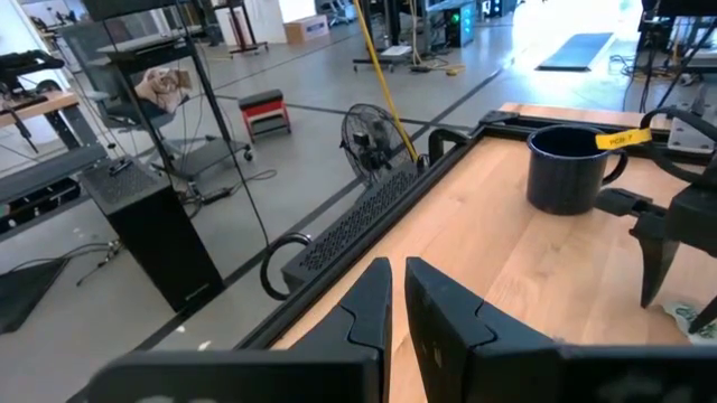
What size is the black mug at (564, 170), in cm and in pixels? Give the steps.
True span ≈ 13.2 cm
Opposite edges: (530, 170), (624, 170)
Span in pixels = 624 - 530 = 94 px
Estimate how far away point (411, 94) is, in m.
3.669
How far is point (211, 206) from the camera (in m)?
2.512
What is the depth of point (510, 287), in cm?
40.0
